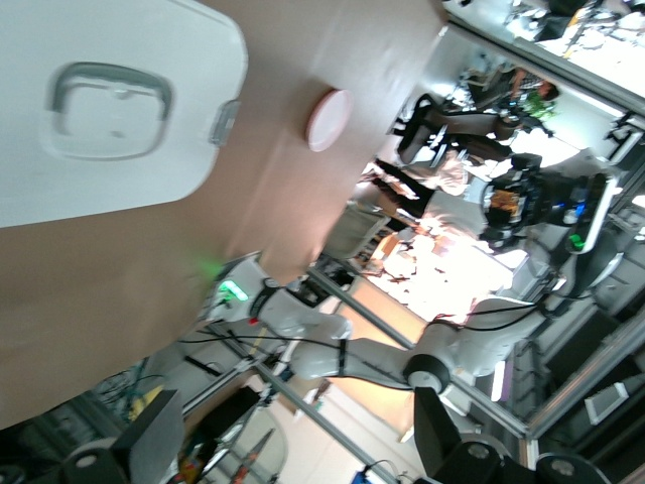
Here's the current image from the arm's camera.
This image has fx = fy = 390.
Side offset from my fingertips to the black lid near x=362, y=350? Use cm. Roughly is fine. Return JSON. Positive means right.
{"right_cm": null}
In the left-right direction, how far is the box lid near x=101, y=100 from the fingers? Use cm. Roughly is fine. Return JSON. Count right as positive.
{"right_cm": -20}
